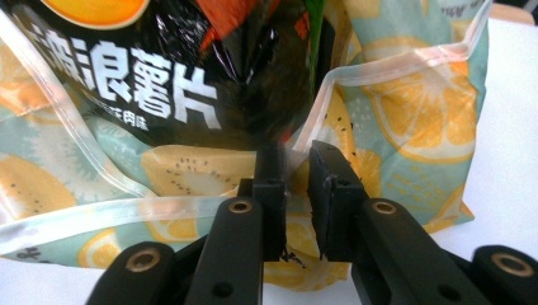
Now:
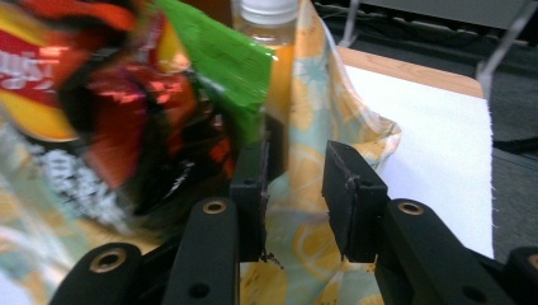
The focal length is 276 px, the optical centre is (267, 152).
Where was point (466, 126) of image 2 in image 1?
[520, 60]
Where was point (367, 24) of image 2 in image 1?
out of view
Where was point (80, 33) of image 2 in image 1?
moved
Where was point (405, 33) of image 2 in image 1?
out of view
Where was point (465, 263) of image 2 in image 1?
on the gripper
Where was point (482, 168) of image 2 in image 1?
out of view
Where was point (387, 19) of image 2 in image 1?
out of view
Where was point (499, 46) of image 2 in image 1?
out of view
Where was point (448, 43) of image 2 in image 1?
out of view
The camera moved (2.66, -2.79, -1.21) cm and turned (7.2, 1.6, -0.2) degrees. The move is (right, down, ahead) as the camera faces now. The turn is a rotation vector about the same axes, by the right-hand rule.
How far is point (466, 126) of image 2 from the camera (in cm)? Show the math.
In image 1: (520, 60)
Lens distortion: small
With the camera's turn undone = (520, 60) rotated by (-7.2, -1.6, 0.2) degrees = (499, 100)
Parallax in x = 499 - 466 = 33 px
Pixels from centre = 499 - 267 = 232 px
Depth = (focal length * move right - pixels from centre * move ahead) / parallax = (276 * 2.66 - 232 * (-1.21)) / 33 = (734.16 - (-280.72)) / 33 = 1014.88 / 33 = 30.8 cm
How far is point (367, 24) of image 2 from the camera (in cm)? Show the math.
In image 1: out of view, so can't triangulate
Depth ≈ 177.5 cm
